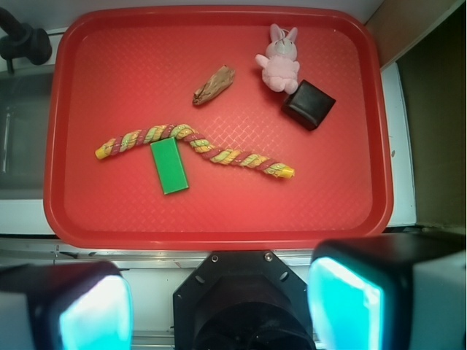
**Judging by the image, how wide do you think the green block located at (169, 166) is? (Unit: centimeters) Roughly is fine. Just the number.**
3

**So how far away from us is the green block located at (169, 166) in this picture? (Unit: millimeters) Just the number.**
267

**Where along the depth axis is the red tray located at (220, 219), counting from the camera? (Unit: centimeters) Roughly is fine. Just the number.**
28

